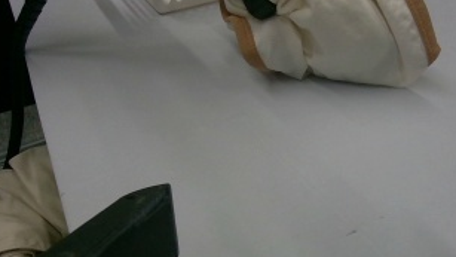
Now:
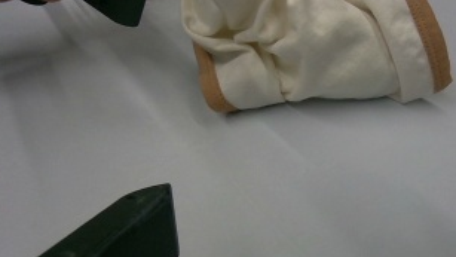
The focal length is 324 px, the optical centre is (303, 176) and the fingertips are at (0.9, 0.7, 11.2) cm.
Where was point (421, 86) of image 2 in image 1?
[416, 53]
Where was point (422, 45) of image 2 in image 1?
[412, 18]
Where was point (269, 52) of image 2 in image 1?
[291, 20]
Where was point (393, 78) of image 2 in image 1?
[393, 46]
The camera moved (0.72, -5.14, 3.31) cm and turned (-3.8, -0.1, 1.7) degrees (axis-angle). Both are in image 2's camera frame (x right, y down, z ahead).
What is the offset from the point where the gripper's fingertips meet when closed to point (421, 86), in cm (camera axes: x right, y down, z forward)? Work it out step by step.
In image 1: (416, 53)
Lens distortion: small
Corrected for the turn = (416, 53) rotated by (3.8, 0.1, -1.7) degrees = (416, 24)
Disparity in y = 24 - 86 = -62 px
Pixels from centre = 24 - 176 = -152 px
Depth = (focal length * move down - pixels from centre * move ahead) / disparity = (324 * (-5.14) - (-152) * 3.31) / (-62) = (-1665.36 - (-503.12)) / (-62) = -1162.24 / (-62) = 18.7 cm
Right of the camera = (x - centre x) * depth / focal length = (421 - 303) * 18.7 / 324 = 6.8 cm
Down from the camera = (y - centre y) * depth / focal length = (86 - 176) * 18.7 / 324 = -5.2 cm
Offset = (right, down, depth) - fingertips = (6.8, -5.2, 18.7) - (0.9, 0.7, 11.2) = (5.9, -5.9, 7.5) cm
Would closing now pinch that exact spot? no
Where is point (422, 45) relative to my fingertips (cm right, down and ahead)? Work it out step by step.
In image 1: (412, 18)
Lens distortion: small
Corrected for the turn = (412, 18) rotated by (3.8, 0.1, -1.7) degrees = (411, -13)
Disparity in y = -13 - 45 = -58 px
Pixels from centre = -13 - 176 = -189 px
Depth = (focal length * move down - pixels from centre * move ahead) / disparity = (324 * (-5.14) - (-189) * 3.31) / (-58) = (-1665.36 - (-625.59)) / (-58) = -1039.77 / (-58) = 17.9 cm
Right of the camera = (x - centre x) * depth / focal length = (422 - 303) * 17.9 / 324 = 6.6 cm
Down from the camera = (y - centre y) * depth / focal length = (45 - 176) * 17.9 / 324 = -7.2 cm
Offset = (right, down, depth) - fingertips = (6.6, -7.2, 17.9) - (0.9, 0.7, 11.2) = (5.7, -7.9, 6.7) cm
Would closing now pinch that exact spot? no
